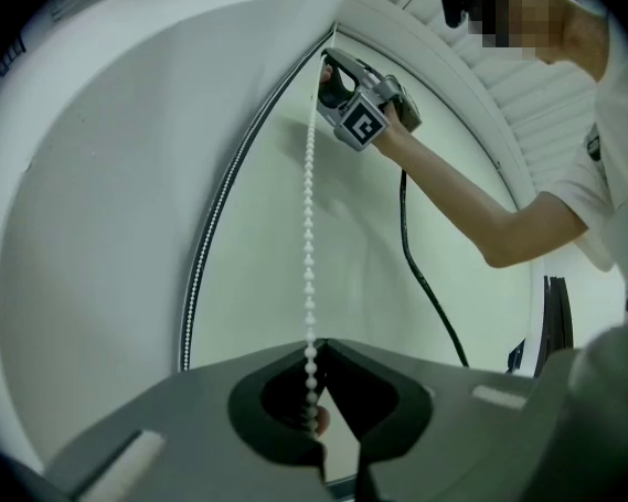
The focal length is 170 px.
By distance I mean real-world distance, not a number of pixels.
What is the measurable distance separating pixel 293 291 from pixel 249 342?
0.280 ft

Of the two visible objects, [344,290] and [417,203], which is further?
[417,203]

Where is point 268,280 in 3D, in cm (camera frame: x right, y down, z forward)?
(-5.8, 3.8, 20.9)

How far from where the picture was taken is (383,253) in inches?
10.80

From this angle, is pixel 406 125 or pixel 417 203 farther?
pixel 417 203

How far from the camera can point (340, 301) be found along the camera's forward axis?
0.767 ft

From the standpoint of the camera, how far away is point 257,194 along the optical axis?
8.83 inches

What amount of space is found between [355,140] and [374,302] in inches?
10.00

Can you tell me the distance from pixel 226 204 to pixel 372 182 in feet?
0.834

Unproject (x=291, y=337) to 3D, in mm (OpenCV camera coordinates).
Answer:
(-30, 113, 202)

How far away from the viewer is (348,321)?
0.231 meters

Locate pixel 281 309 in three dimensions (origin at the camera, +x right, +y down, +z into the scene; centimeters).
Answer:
(-4.2, 7.5, 20.7)

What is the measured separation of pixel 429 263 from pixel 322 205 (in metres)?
0.262

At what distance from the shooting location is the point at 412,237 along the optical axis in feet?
1.001

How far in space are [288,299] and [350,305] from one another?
0.093 meters

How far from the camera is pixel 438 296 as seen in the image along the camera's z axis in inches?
12.02

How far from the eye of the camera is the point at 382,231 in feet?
0.927

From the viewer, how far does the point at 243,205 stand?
0.706ft

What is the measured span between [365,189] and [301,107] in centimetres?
21.4

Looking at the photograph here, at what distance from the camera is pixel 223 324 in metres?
0.180
